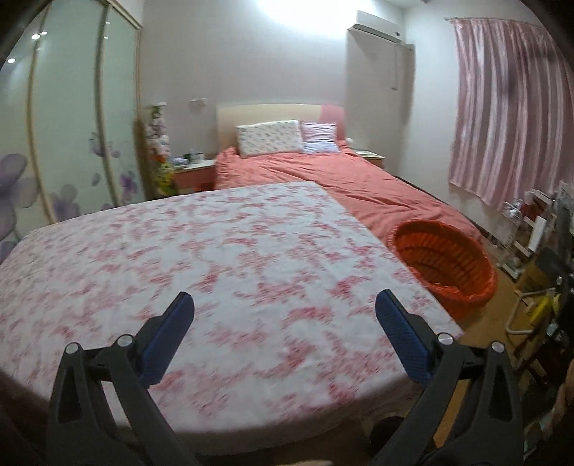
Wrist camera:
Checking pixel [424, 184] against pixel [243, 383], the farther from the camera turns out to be pixel [424, 184].
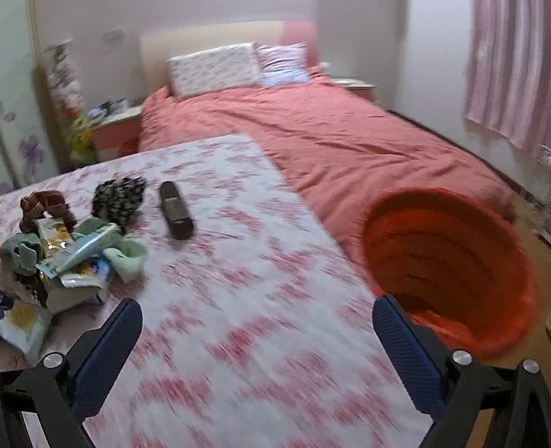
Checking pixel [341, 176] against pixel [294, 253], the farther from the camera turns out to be pixel [341, 176].
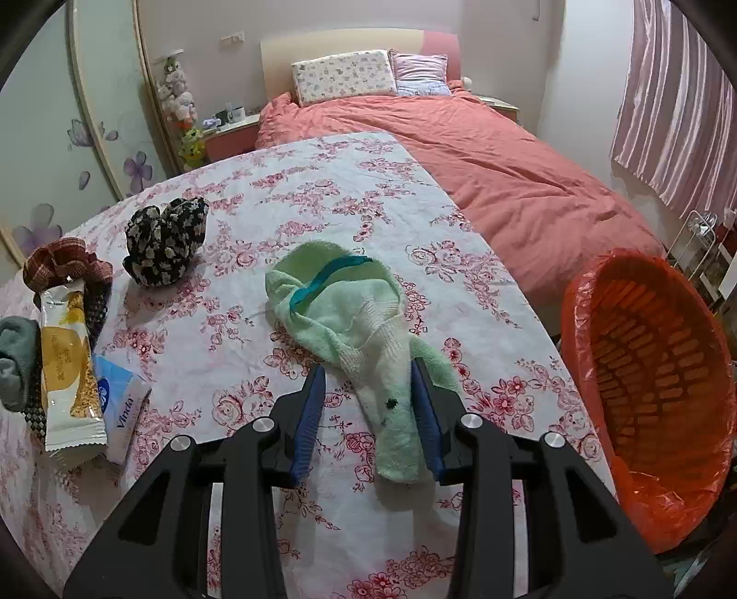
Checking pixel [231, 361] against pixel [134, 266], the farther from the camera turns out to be pixel [134, 266].
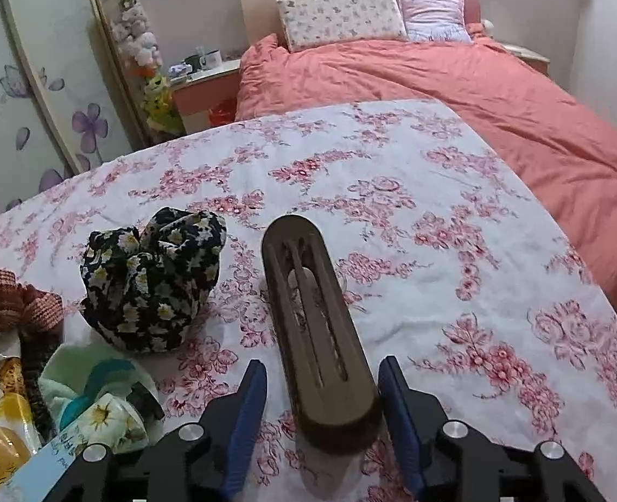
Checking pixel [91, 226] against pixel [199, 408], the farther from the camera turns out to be pixel [91, 226].
